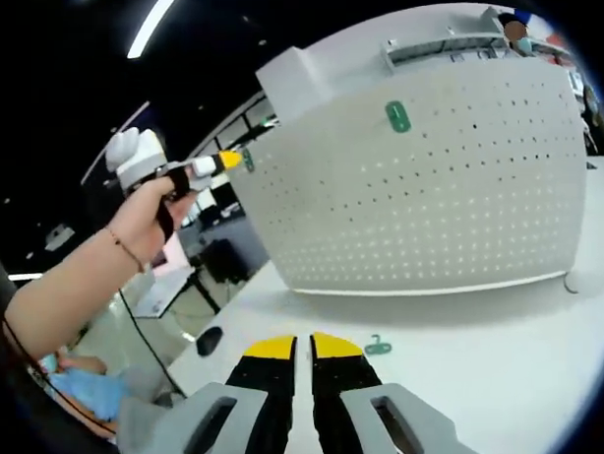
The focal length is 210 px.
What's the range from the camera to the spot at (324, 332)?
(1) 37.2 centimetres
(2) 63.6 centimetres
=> (1)
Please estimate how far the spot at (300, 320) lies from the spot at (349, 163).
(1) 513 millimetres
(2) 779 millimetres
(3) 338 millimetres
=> (3)
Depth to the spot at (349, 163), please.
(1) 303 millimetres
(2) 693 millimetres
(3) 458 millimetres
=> (1)
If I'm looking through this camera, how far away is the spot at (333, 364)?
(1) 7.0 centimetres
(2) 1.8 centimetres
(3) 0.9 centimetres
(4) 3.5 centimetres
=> (1)
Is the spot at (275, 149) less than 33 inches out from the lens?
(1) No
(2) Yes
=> (2)
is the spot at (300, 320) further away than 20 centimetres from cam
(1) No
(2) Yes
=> (2)
